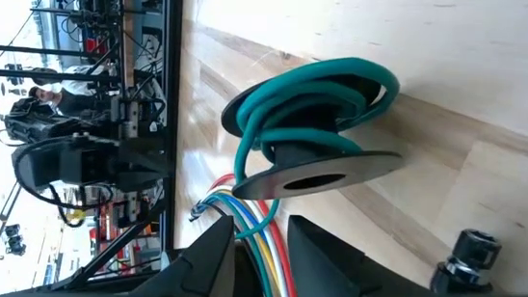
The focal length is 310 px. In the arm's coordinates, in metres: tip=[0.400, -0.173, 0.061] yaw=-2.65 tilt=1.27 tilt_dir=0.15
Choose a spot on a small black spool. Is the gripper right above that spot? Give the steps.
Small black spool: pixel (314, 169)
Going straight down, the gripper lands at: (403, 214)
Offset right in the image ≈ 0.009 m (measured in the arm's xy plane; from this camera angle, the point appears left of the landing spot)
Offset up in the image ≈ 0.019 m
Image right, in the arm's axes = (cos(yaw), sin(yaw)) = (cos(-2.65), sin(-2.65)) = (-0.882, -0.472)
Image up, in the arm's axes = (-sin(yaw), cos(yaw)) = (0.472, -0.882)
Move = offset right × image right + offset up × image up = 0.009 × (-0.882, -0.472) + 0.019 × (0.472, -0.882) = (0.001, -0.021) m
Target = tip + move = (0.400, -0.173) + (0.001, -0.021) = (0.401, -0.194) m
Distance to move = √(0.001² + (-0.021)²) = 0.021 m
Lined up (within 0.02 m)? 0.021 ≥ 0.02, so no
